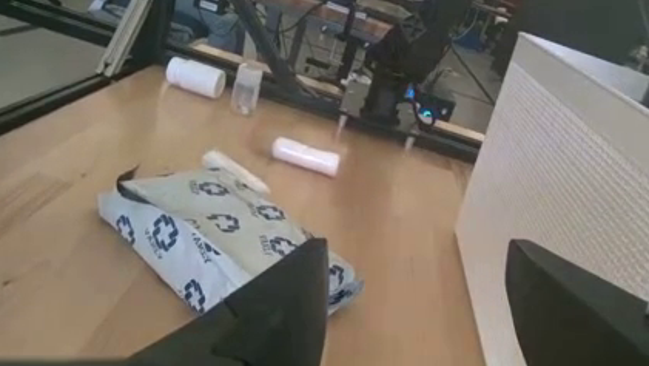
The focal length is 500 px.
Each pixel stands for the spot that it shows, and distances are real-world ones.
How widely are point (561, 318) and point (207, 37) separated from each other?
78.5 centimetres

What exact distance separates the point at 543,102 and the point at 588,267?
15.1 centimetres

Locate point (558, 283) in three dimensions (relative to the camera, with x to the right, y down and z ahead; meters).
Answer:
(0.040, 0.017, 0.082)

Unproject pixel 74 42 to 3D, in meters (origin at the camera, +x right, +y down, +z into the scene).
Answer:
(-0.365, -0.206, 0.766)

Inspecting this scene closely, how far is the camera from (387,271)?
447 mm

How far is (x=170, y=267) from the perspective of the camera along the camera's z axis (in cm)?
34.5

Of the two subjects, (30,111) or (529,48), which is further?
(30,111)

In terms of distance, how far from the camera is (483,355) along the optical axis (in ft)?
1.243

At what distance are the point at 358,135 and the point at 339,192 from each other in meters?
0.197

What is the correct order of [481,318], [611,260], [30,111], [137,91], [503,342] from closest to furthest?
[611,260], [503,342], [481,318], [30,111], [137,91]

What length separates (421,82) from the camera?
2.406ft

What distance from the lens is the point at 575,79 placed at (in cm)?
31.4

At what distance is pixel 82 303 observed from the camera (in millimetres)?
323

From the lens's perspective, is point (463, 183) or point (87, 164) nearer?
point (87, 164)

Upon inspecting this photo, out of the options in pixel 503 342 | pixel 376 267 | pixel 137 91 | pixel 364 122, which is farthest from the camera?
pixel 364 122

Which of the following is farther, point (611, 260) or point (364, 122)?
point (364, 122)

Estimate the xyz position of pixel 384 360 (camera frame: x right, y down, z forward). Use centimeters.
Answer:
(4.3, 12.5, 34.9)

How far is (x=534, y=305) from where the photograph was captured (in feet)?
0.294

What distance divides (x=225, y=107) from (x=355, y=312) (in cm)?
39.4

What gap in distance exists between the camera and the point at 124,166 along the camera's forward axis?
1.585ft

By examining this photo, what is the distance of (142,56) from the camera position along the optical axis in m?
0.734

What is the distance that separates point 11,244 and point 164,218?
0.106 meters
